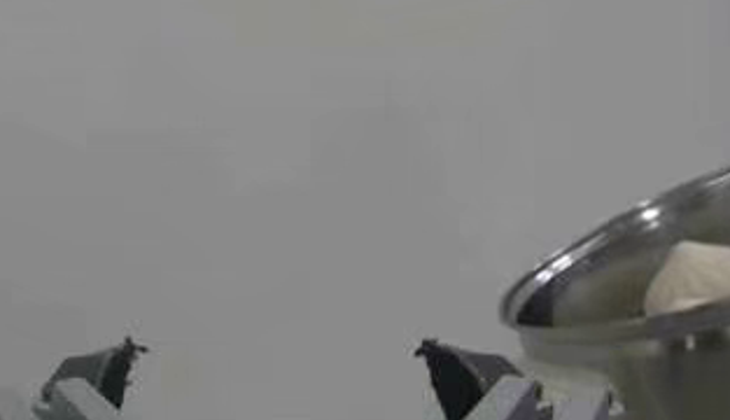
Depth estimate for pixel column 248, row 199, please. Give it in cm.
65.8 centimeters
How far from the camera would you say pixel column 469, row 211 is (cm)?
70.0 centimeters
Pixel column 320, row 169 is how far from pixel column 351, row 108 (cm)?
5.9 centimeters
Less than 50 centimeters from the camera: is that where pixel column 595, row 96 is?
no
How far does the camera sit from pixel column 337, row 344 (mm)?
678 millimeters
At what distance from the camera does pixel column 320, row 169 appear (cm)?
67.1 centimeters
